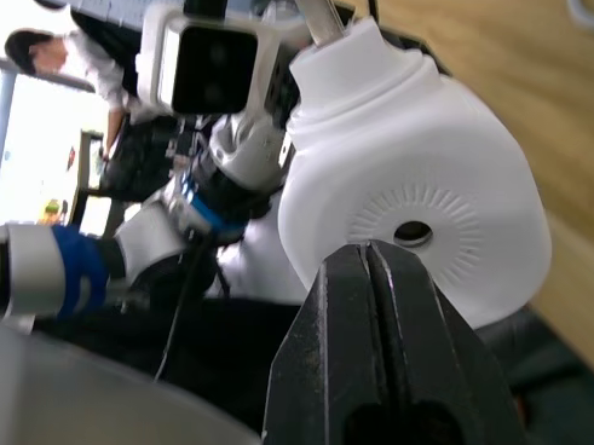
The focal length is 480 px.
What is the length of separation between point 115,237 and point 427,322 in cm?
32.4

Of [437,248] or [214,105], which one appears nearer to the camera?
[437,248]

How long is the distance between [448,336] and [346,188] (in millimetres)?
52

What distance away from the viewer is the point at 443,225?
0.354 ft

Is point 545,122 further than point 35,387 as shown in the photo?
Yes

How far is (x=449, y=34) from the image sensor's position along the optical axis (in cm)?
40.6

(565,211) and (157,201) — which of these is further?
(157,201)

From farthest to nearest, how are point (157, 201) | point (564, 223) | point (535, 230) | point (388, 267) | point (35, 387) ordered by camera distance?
point (157, 201) → point (564, 223) → point (35, 387) → point (535, 230) → point (388, 267)

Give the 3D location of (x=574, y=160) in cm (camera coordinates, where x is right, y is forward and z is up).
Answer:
(17.9, 29.2, 4.0)

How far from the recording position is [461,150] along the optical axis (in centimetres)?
10.2

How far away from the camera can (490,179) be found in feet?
0.331

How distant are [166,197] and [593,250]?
11.46 inches

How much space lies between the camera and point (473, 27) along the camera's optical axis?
38.2cm

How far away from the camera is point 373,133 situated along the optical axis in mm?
105

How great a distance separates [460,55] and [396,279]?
0.374m

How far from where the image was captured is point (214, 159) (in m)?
0.319

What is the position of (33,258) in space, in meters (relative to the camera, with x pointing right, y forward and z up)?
(-0.165, 0.305, -0.022)

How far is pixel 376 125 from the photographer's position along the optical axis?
106 millimetres

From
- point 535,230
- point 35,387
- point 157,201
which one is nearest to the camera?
point 535,230

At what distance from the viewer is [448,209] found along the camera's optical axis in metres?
0.105

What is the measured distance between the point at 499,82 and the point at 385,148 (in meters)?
0.298

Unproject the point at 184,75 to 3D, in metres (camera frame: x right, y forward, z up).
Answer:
(-0.050, 0.212, 0.066)

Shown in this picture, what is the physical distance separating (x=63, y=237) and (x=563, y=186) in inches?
13.04
